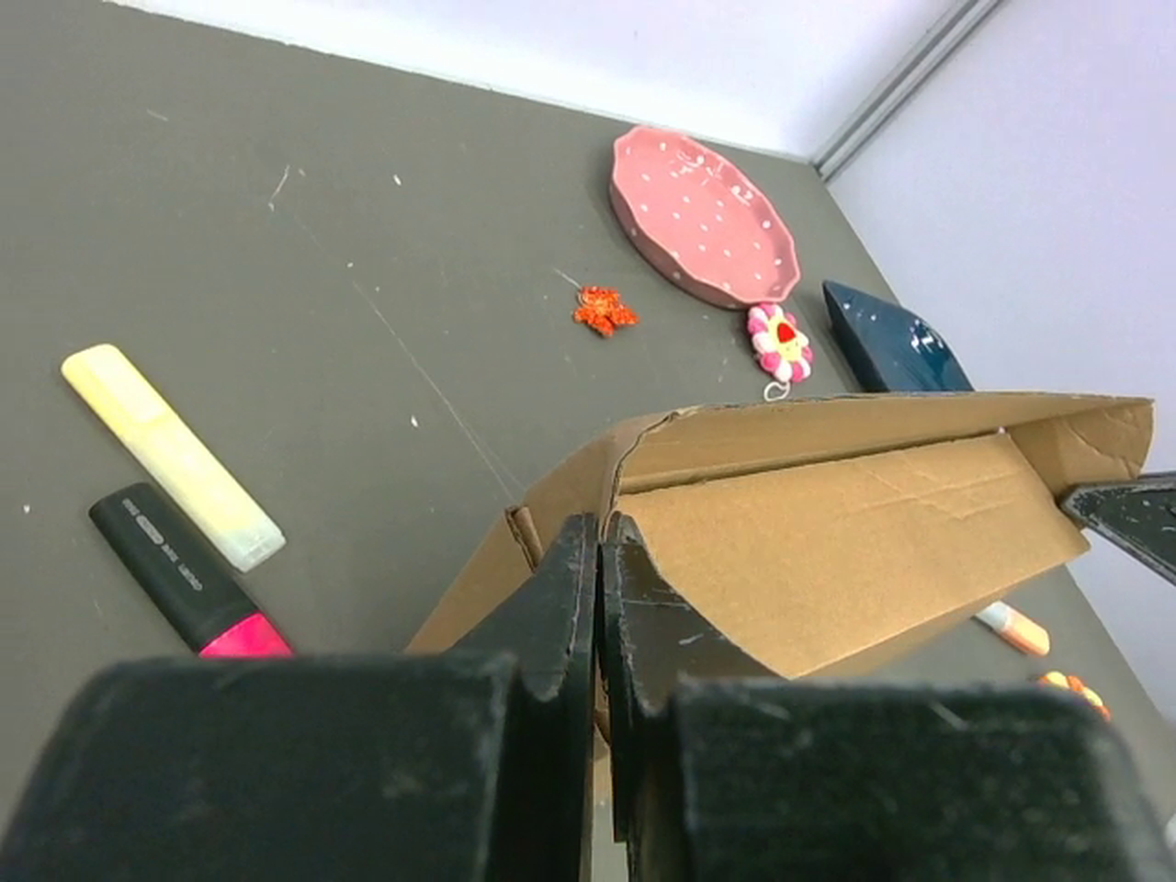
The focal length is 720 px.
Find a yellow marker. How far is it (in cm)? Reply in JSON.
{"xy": [100, 372], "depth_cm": 29.6}
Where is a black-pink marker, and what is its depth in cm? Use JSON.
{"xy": [177, 568], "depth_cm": 27.7}
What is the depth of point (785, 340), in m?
0.58
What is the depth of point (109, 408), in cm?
29.4
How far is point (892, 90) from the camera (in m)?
0.80
